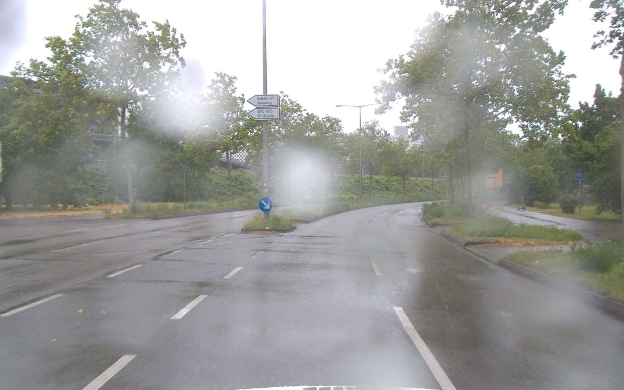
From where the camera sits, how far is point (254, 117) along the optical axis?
21.0 m

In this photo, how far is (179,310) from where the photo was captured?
6555 mm

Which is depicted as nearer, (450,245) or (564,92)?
(450,245)

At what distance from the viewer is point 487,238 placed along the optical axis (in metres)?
16.5

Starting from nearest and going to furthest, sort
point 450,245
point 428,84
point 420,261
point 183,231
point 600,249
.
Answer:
point 600,249, point 420,261, point 450,245, point 183,231, point 428,84

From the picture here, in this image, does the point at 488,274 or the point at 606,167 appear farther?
the point at 606,167

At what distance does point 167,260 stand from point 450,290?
5.95 m

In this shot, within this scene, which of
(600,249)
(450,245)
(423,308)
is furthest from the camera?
(450,245)

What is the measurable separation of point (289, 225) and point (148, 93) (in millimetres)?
12456

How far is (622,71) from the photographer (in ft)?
35.1

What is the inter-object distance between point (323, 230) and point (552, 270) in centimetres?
1207

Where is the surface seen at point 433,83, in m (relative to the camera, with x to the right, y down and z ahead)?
(6.05, -5.38, 27.23)

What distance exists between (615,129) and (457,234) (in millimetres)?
10585

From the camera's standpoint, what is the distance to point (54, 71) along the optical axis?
2707 centimetres

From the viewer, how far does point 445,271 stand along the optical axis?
10365 millimetres

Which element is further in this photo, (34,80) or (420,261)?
(34,80)

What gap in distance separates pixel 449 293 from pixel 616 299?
7.47 ft

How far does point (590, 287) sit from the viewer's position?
8.16m

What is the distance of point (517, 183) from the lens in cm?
5340

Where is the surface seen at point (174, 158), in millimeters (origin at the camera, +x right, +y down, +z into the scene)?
(-18246, -4120, 66970)

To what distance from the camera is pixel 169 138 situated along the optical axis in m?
69.4

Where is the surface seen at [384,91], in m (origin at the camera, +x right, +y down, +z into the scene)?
(3.51, -5.01, 27.44)

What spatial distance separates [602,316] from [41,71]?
27.3 m
